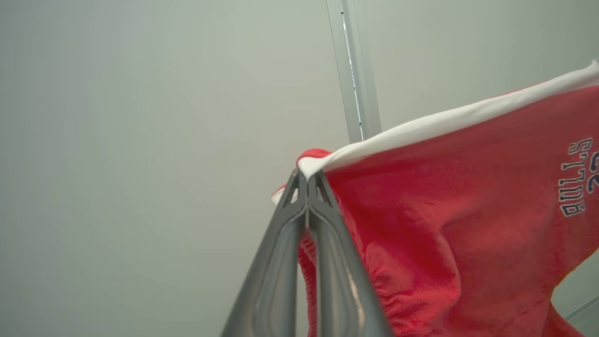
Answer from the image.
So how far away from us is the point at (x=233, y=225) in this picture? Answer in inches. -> 15.8 inches
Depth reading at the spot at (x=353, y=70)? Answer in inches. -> 18.9 inches
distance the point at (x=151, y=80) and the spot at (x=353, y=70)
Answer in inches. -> 15.0 inches
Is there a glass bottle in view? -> No, there is no glass bottle in view.
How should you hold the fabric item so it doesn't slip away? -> Pinch its edge firmly, without yanking.
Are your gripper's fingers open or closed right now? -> The fingers are closed together at their tips.
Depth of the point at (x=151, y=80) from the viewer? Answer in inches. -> 14.9 inches
